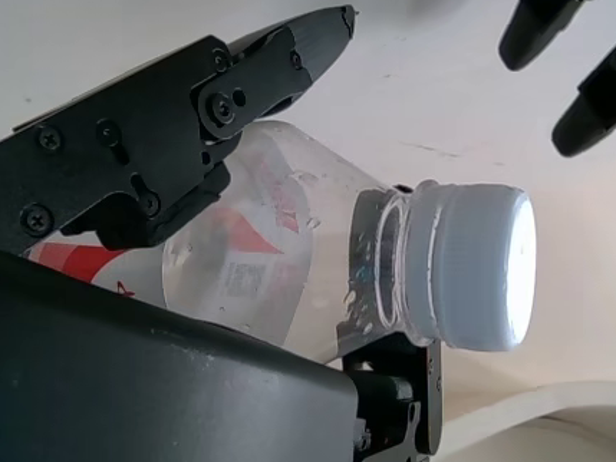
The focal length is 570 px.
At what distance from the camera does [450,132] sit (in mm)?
463

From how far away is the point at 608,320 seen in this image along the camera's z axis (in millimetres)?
755

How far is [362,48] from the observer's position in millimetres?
309

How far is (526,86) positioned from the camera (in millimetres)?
425

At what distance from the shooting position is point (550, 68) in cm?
41.0

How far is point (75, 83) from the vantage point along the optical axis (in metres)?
0.26

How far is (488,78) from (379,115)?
81mm

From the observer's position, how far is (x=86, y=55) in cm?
24.2

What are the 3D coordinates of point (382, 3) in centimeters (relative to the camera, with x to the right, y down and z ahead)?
(3.7, -11.3, 27.8)

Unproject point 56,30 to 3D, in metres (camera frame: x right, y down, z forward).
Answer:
(-0.100, -0.079, 0.225)

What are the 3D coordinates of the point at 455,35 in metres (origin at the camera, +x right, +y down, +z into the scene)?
(0.086, -0.114, 0.327)

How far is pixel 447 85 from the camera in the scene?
1.256ft

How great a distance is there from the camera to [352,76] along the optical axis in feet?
1.09
